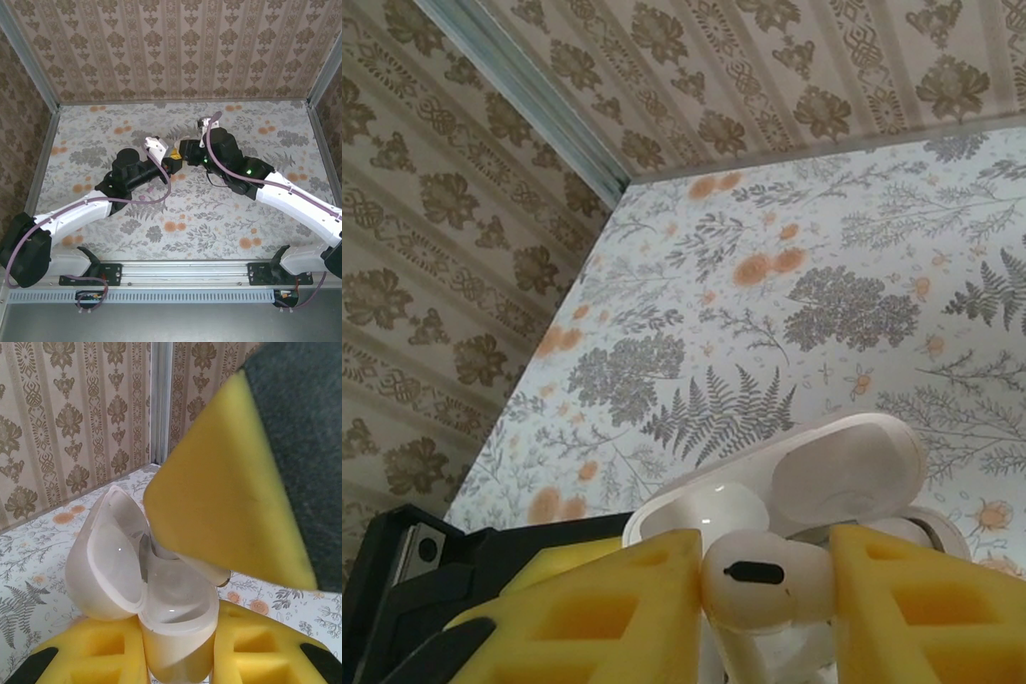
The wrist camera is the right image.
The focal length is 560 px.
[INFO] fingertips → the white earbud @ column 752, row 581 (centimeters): 1.2
